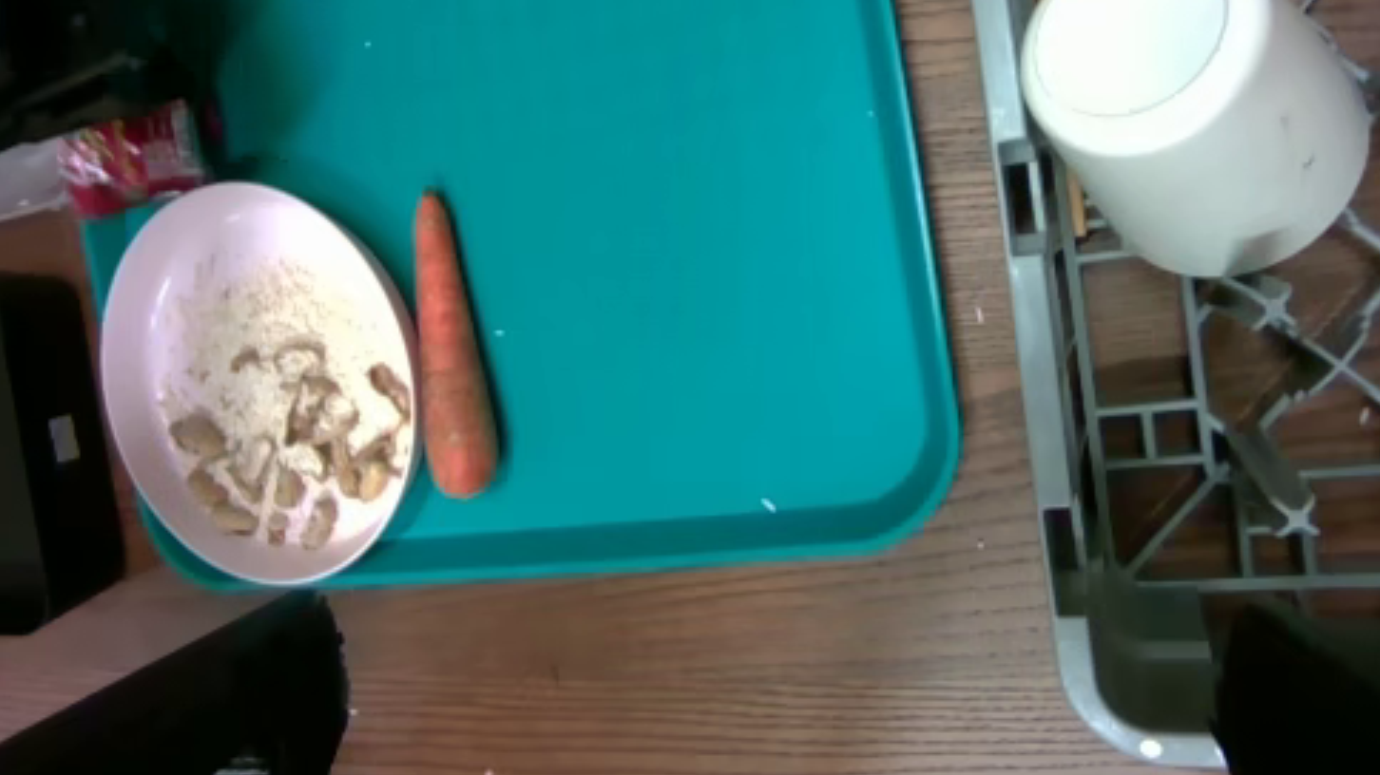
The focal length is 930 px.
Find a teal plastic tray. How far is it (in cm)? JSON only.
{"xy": [554, 24], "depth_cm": 37.8}
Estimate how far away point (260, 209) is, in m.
0.41
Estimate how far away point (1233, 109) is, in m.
0.20
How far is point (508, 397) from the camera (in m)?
0.40
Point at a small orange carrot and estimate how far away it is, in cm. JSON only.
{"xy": [454, 400], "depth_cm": 38.3}
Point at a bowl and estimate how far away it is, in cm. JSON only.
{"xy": [246, 283], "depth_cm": 42.9}
